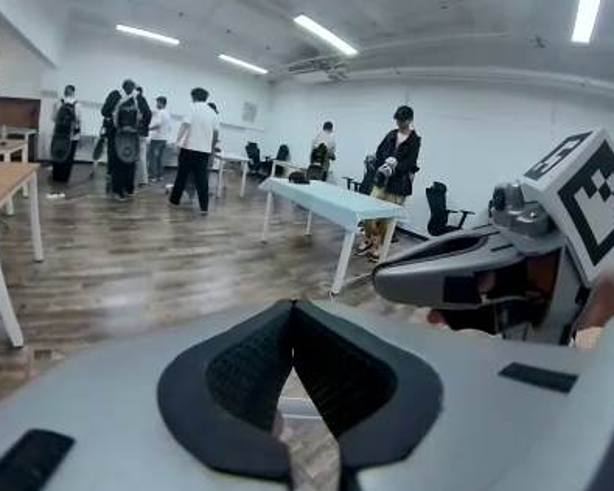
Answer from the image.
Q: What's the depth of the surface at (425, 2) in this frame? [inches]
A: 79.3
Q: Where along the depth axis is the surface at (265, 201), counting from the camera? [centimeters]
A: 434.1
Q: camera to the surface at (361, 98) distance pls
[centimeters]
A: 404.5
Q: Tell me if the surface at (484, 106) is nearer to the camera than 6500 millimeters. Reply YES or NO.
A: YES.
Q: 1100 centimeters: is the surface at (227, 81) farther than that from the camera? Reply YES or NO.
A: NO.
